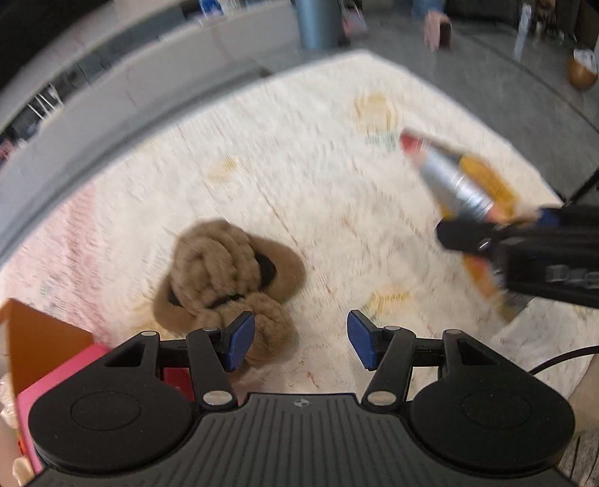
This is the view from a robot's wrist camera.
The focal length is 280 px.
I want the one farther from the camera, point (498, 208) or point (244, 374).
point (244, 374)

